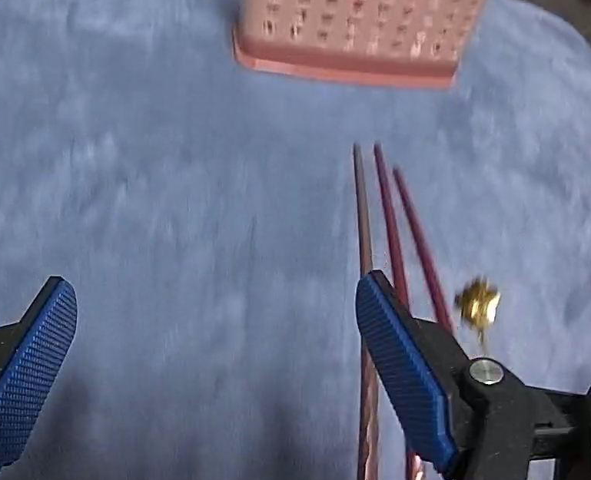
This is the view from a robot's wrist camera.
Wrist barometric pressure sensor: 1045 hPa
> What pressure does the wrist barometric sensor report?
1045 hPa.
> Length of the straight line joining the surface at (x=240, y=163) and the point at (x=479, y=307)?
0.157m
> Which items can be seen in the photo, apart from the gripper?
Three thin sticks, a small gold object and a pink perforated container on a blue surface.
> distance camera the surface at (x=140, y=362)
0.194m
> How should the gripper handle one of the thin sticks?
Grip it gently near its middle.
> Please tell me the depth of the surface at (x=240, y=163) as seen from the camera.
0.269m
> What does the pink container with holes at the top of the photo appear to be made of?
Plastic.
> How far does the surface at (x=121, y=426) lie from the point of view of this shot?
0.177m
